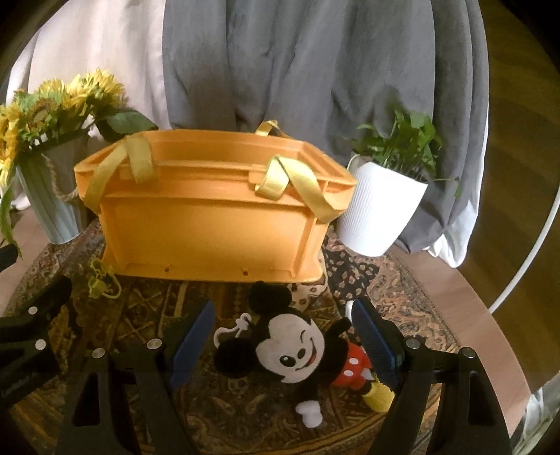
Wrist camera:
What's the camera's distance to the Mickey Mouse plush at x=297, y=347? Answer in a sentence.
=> In this image, the depth of the Mickey Mouse plush at x=297, y=347 is roughly 148 millimeters.
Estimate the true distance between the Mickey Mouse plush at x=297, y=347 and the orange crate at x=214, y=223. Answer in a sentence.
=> Between the Mickey Mouse plush at x=297, y=347 and the orange crate at x=214, y=223, the distance is 136 millimeters.
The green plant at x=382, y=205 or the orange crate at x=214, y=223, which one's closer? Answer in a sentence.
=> From the camera's viewpoint, the closer of the orange crate at x=214, y=223 and the green plant at x=382, y=205 is the orange crate.
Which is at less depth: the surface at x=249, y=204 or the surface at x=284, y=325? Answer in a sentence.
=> Comparing how far the surface at x=249, y=204 and the surface at x=284, y=325 are from the camera, the nearer is the surface at x=284, y=325.
